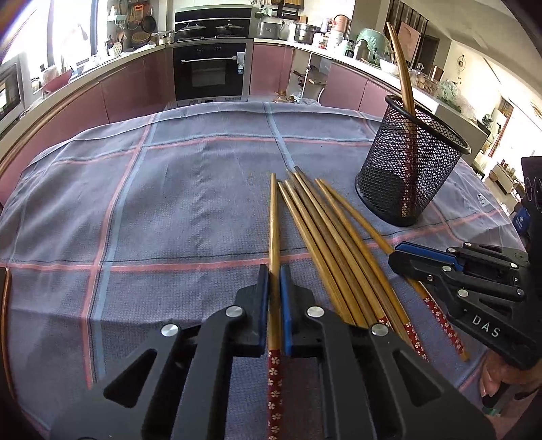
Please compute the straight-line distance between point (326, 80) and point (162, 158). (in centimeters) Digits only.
146.9
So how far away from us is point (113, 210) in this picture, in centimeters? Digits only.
13.8
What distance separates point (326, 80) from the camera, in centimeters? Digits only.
121.3
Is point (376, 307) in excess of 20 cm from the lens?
No.
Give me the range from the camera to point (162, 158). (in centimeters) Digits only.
18.6
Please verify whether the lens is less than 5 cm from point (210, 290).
No.
